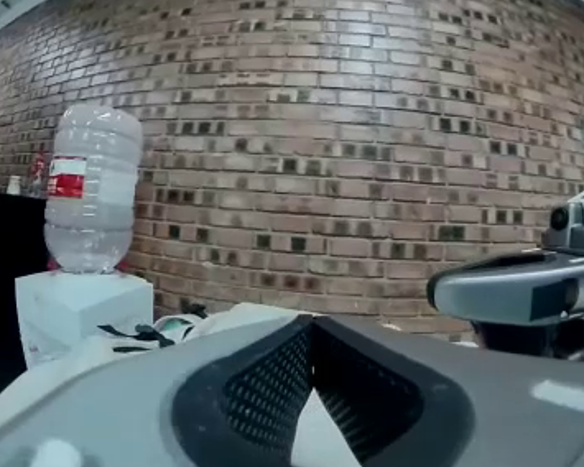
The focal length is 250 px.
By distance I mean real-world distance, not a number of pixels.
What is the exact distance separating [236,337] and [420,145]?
0.80m

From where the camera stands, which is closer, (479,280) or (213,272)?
(479,280)

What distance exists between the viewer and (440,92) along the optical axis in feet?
2.20

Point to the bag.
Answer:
(181, 326)

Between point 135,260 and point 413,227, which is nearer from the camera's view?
point 413,227

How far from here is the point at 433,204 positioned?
2.306 feet

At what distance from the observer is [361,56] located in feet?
2.28

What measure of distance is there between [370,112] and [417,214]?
1.175ft

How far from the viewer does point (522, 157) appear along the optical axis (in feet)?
2.12

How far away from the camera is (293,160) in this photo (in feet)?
2.44

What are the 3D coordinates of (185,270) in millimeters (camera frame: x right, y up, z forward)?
(-359, -130, 812)

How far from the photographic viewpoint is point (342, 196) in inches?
28.94

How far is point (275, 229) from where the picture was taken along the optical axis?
766mm

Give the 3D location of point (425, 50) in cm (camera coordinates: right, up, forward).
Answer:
(47.4, 64.4, 66.3)

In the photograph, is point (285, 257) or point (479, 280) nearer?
point (479, 280)

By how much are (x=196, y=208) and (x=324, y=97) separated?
0.56 m

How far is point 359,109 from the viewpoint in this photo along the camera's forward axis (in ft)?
2.33

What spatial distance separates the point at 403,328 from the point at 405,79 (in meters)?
0.82
